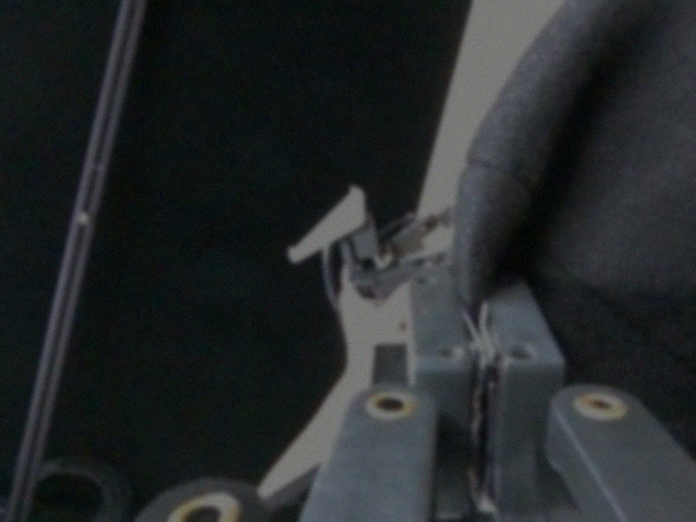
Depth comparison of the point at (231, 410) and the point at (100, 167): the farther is the point at (231, 410).
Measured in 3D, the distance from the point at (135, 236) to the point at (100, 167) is 0.16 metres.
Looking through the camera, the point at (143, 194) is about 1.27 metres away.
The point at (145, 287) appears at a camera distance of 1.31 metres.
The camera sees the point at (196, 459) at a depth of 1.43 metres.
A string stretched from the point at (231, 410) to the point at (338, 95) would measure 0.78 metres.
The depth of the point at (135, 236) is 1.29 metres.
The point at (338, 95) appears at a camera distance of 1.33 metres.
